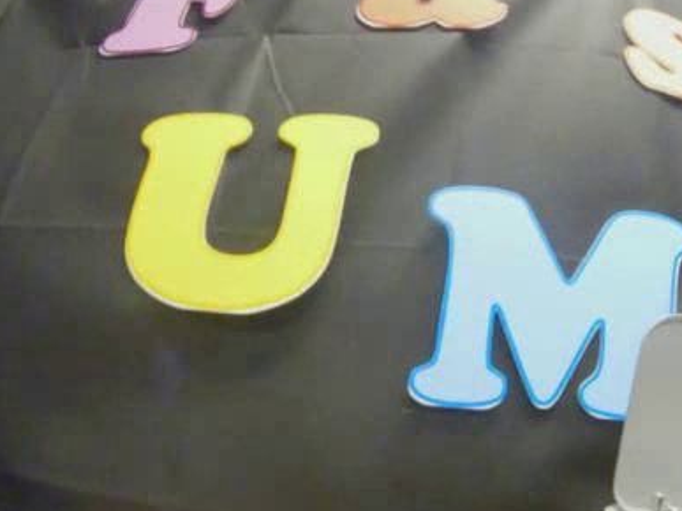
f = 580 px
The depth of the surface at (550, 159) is 26.8 inches.
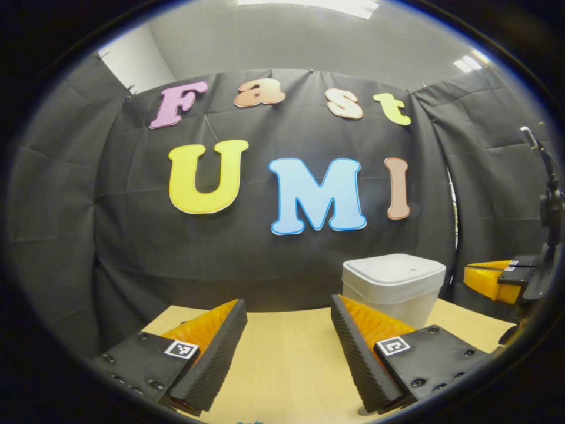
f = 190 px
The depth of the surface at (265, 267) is 25.8 inches.
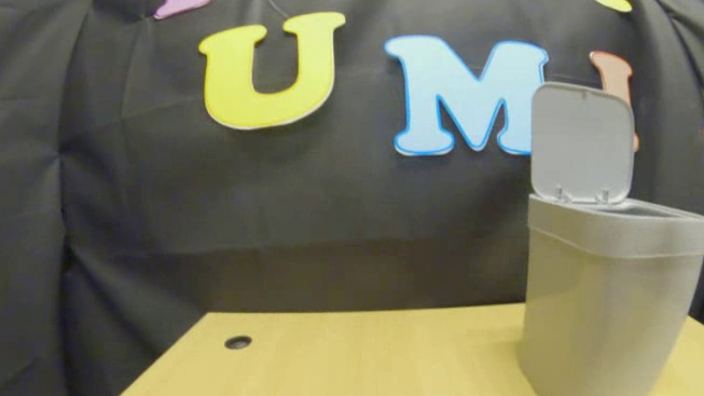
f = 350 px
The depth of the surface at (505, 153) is 26.2 inches.
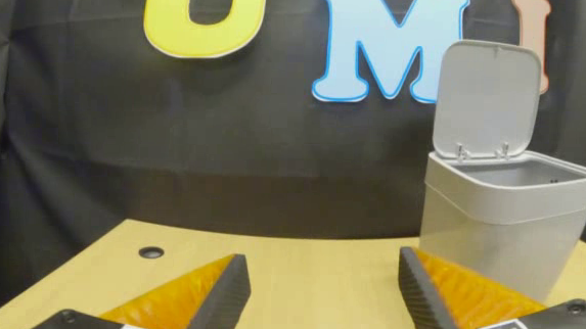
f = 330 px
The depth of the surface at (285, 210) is 32.2 inches.
